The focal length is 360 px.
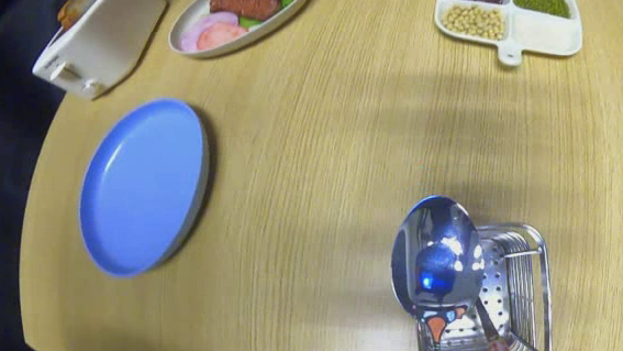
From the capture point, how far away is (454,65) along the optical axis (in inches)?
12.33

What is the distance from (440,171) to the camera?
0.930ft

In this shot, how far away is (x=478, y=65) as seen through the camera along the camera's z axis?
30.5 centimetres

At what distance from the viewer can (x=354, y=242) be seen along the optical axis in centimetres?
29.0

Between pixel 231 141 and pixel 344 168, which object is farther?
pixel 231 141

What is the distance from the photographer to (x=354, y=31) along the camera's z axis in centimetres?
36.8

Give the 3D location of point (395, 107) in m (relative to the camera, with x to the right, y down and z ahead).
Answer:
(0.070, -0.072, 0.318)

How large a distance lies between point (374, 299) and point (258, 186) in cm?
16.0

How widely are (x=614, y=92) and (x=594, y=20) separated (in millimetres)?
130

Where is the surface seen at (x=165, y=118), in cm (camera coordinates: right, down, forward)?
(-17.9, -8.7, 40.5)

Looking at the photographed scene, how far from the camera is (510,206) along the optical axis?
0.831ft

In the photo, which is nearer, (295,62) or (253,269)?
(253,269)

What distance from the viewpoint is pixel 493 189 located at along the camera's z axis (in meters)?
0.263

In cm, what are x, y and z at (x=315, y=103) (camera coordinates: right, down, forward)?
(0.0, -8.0, 34.9)

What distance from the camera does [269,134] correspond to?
0.357 m

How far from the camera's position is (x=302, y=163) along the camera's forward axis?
0.333 m

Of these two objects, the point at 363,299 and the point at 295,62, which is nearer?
the point at 363,299

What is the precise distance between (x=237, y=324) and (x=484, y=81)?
33.9cm

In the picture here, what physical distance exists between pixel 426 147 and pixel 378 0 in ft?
0.762

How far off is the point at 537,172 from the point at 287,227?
0.725 ft

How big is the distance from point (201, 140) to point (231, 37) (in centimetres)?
17.3
